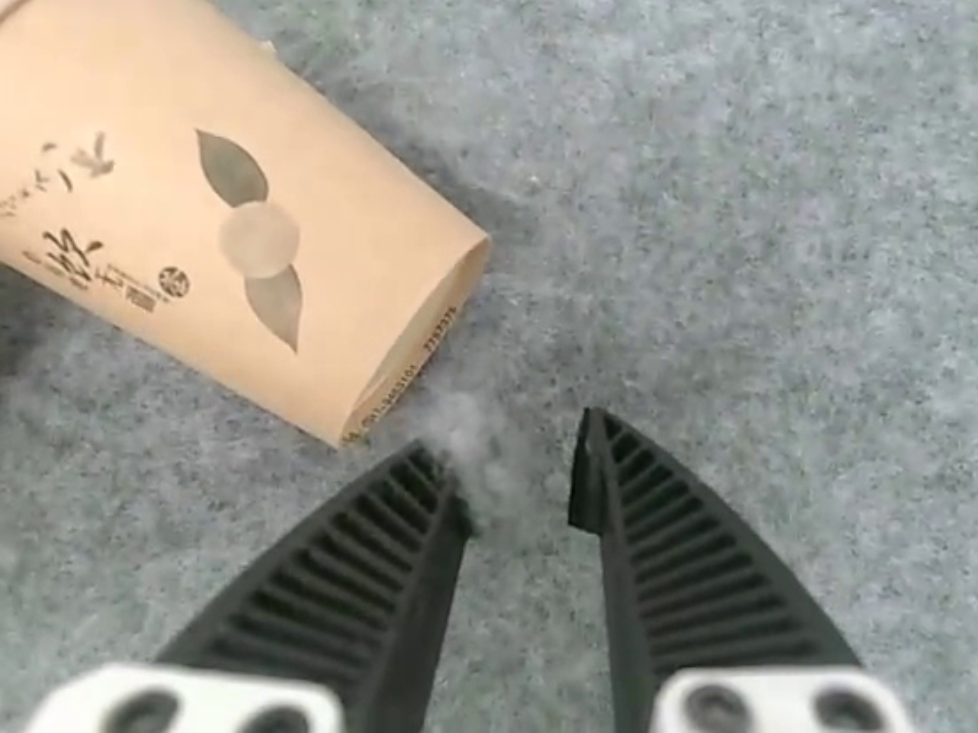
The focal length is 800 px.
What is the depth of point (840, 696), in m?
0.075
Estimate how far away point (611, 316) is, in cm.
20.3
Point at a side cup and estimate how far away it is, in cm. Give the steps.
Location: (205, 236)
Edges: (93, 313), (295, 75)
Apparent span = √((295 - 93)² + (313 - 75)²) = 312 px
Physical span ≈ 5.9 cm
Distance = focal length · physical span / apparent span = 800 · 5.9 / 312 = 15.1 cm
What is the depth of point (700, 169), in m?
0.221
